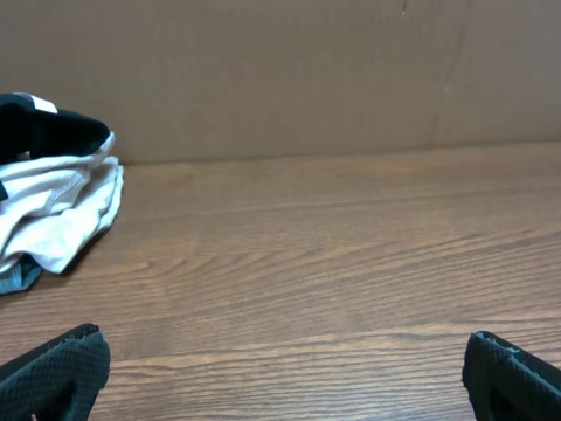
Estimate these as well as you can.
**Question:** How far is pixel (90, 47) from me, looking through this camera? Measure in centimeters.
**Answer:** 49.7

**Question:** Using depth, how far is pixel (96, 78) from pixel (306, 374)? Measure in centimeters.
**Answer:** 47.3

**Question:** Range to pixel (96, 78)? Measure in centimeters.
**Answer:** 52.2

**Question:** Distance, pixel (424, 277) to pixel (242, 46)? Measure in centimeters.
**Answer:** 37.9

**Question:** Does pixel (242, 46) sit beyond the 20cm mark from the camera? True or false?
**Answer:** True.

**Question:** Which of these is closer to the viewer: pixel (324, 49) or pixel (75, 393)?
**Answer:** pixel (75, 393)

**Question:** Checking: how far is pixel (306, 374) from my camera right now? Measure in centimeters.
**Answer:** 28.0

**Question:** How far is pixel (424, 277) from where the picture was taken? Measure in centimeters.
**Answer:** 37.0

